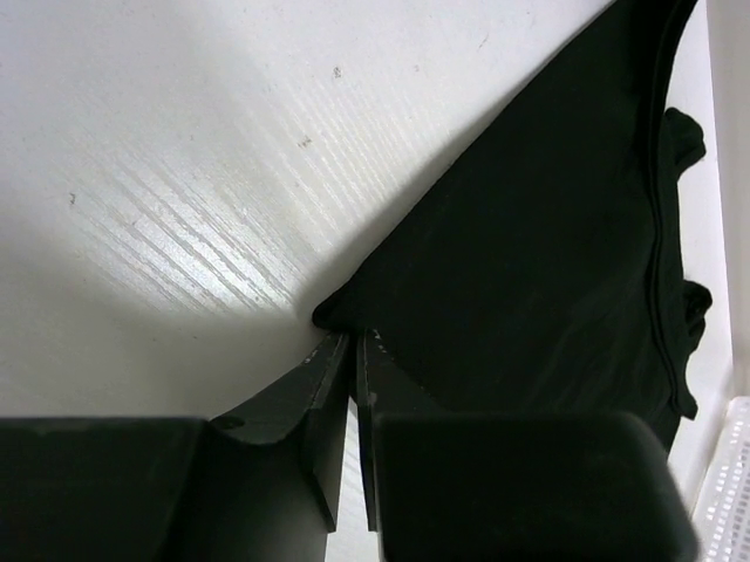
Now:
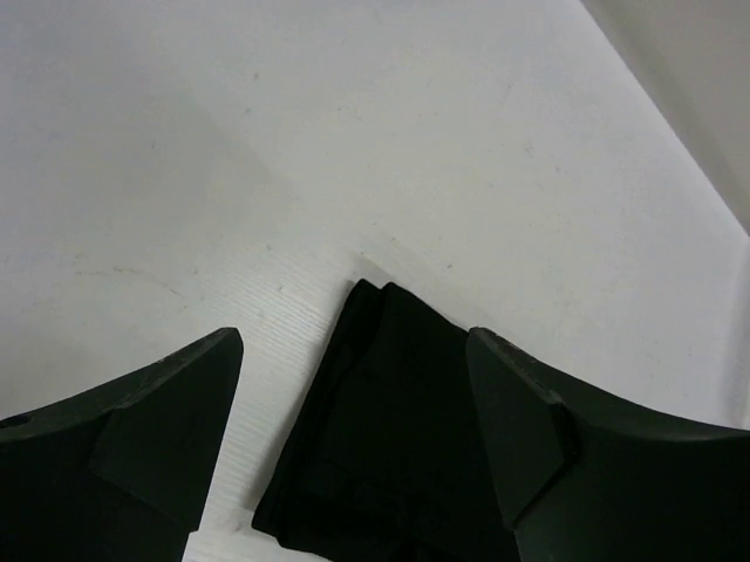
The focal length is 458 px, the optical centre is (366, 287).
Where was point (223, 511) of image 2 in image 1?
out of view
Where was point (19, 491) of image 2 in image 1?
on the gripper
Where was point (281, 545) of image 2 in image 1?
out of view
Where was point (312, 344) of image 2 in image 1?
out of view
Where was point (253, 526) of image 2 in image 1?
out of view
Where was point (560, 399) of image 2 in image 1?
on the gripper
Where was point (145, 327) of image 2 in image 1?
out of view
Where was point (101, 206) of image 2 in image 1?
out of view
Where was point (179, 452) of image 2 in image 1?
on the gripper
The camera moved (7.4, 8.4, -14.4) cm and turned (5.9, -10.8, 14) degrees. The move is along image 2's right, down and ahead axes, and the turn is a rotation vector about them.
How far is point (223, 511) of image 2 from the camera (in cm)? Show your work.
Same point in image 1: out of view, so can't triangulate
Estimated depth ≈ 25.7 cm
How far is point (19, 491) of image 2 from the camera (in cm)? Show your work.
Same point in image 1: it moves with the camera, so can't triangulate
Estimated depth ≈ 5.6 cm
